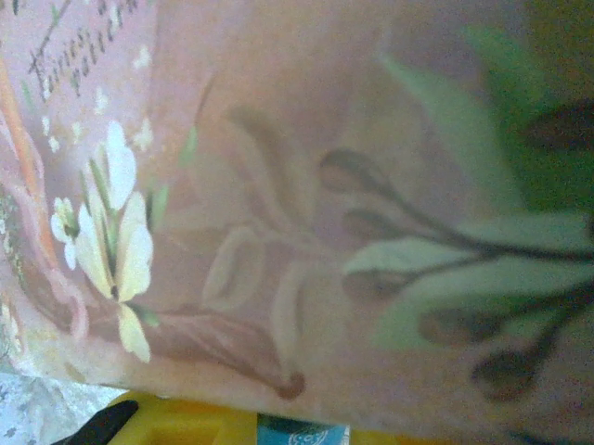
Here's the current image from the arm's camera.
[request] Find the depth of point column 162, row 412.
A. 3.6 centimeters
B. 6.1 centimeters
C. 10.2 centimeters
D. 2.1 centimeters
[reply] B. 6.1 centimeters
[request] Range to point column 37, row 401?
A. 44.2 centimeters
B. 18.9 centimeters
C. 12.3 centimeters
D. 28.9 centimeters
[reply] A. 44.2 centimeters
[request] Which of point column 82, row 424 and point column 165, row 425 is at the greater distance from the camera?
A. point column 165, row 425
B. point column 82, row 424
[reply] B. point column 82, row 424
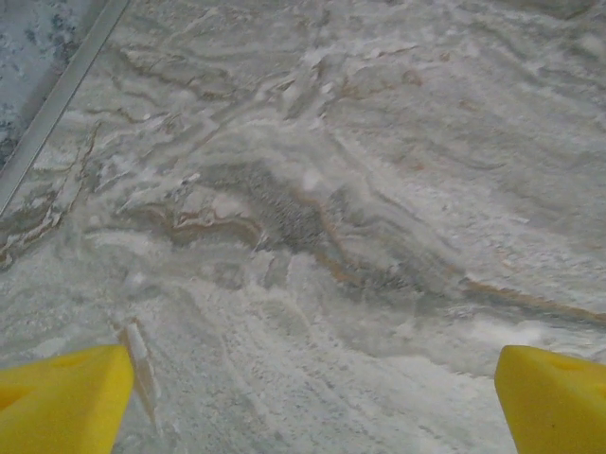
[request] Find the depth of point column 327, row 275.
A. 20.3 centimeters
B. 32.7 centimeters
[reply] A. 20.3 centimeters
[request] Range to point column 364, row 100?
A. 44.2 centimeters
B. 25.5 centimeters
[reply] B. 25.5 centimeters
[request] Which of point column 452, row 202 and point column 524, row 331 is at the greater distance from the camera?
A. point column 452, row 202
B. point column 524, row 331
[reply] A. point column 452, row 202
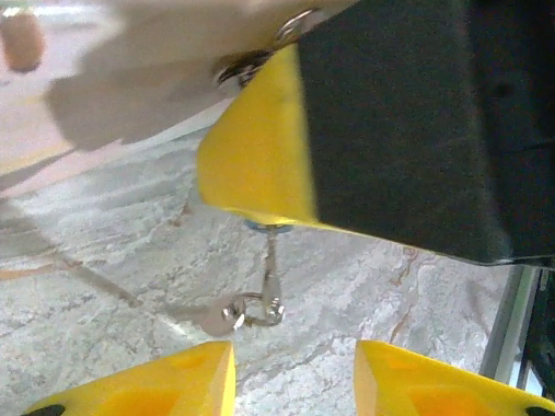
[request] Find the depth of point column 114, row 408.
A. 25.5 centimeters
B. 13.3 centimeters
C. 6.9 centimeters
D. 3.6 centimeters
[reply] C. 6.9 centimeters
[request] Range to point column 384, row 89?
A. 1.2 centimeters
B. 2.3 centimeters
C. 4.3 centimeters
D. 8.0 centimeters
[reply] D. 8.0 centimeters
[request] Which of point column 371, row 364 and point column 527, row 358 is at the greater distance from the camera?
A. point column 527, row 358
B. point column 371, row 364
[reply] A. point column 527, row 358
